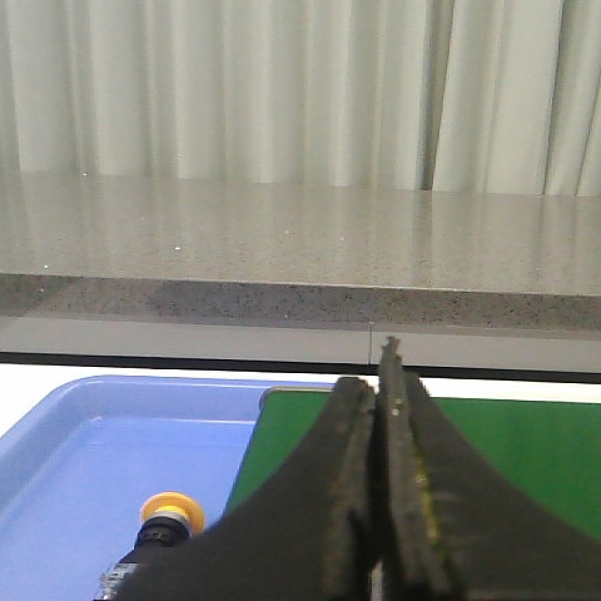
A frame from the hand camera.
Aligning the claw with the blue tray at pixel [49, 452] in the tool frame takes 24.0 centimetres to the left and 21.6 centimetres down.
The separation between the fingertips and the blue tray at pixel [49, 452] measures 43.9 centimetres.
